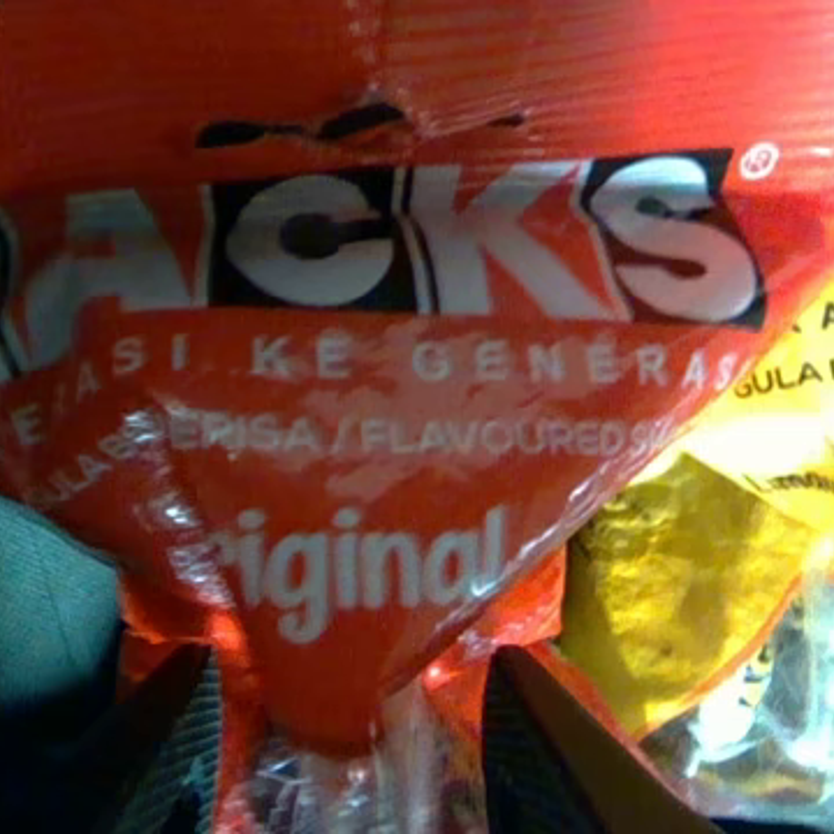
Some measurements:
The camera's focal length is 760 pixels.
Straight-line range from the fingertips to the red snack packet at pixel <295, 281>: 5.5 cm.
